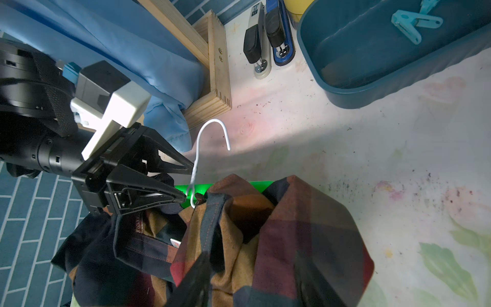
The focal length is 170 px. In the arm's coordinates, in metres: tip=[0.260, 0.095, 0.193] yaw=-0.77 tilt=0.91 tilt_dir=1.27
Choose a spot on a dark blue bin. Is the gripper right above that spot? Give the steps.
Dark blue bin: at (364, 61)
Spot straight below the gripper: (314, 234)
Error right in the image: about 0.098 m
Error up in the image: about 0.235 m
Image right, in the arm's axes = (cos(yaw), sin(yaw)) = (cos(-0.77), sin(-0.77)) = (0.718, -0.696)
Image up, in the arm's axes = (-sin(yaw), cos(yaw)) = (0.696, 0.718)
Move = error right * image right + error up * image up = 0.098 * (0.718, -0.696) + 0.235 * (0.696, 0.718) = (0.234, 0.101) m
Goal = tip + move = (0.260, 0.095) + (0.234, 0.101) = (0.494, 0.196) m
Distance to move = sqrt(0.234^2 + 0.101^2) = 0.255 m
Lined up (within 0.02 m)? 0.255 >= 0.02, so no
